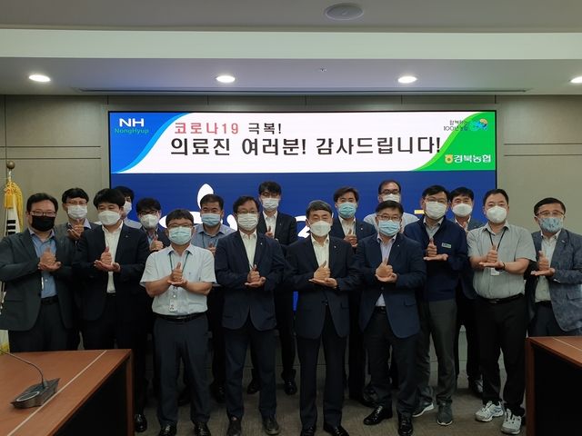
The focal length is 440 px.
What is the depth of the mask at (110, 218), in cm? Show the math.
Edge pixels: (98, 217), (120, 217)
True size ≈ 16.6 cm
Apparent size = 120 - 98 = 22 px
Depth = focal length * true size / apparent size = 440 * 16.6 / 22 = 332.0 cm
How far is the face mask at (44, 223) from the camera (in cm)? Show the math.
Edge pixels: (31, 224), (54, 224)
True size ≈ 16.1 cm
Apparent size = 54 - 31 = 23 px
Depth = focal length * true size / apparent size = 440 * 16.1 / 23 = 308.0 cm
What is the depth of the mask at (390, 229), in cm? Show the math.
Edge pixels: (377, 227), (400, 227)
True size ≈ 15.9 cm
Apparent size = 400 - 377 = 23 px
Depth = focal length * true size / apparent size = 440 * 15.9 / 23 = 304.2 cm
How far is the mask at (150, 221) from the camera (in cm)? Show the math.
Edge pixels: (139, 218), (159, 218)
True size ≈ 15.7 cm
Apparent size = 159 - 139 = 20 px
Depth = focal length * true size / apparent size = 440 * 15.7 / 20 = 345.4 cm
